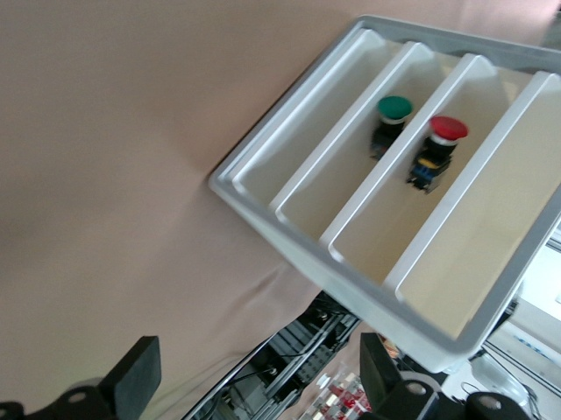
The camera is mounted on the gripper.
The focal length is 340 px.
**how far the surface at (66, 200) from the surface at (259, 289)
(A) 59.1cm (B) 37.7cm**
B

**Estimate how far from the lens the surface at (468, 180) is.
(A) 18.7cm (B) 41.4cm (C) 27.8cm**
C

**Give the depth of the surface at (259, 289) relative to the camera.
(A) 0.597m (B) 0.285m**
A

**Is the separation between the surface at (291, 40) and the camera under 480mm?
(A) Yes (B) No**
A

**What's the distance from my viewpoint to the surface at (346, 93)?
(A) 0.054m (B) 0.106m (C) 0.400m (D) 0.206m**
C

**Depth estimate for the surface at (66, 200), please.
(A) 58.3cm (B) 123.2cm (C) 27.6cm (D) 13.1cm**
C

